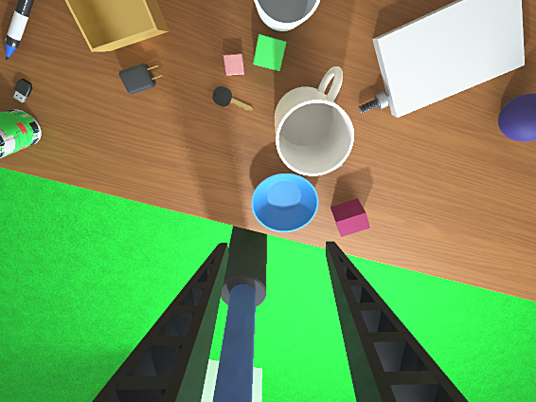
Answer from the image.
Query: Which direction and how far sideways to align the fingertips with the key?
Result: 6.9 cm to the left.
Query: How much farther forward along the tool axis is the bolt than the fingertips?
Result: 31.4 cm.
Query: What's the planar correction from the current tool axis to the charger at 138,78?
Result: 18.2 cm to the left, 5.4 cm up.
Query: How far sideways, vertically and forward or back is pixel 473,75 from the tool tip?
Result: 27.1 cm to the right, 5.7 cm up, 31.0 cm forward.
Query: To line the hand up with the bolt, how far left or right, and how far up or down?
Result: 14.5 cm to the right, 2.1 cm up.
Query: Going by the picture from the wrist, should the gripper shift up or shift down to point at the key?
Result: Up.
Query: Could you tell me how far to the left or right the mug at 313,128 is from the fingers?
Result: 5.8 cm to the right.
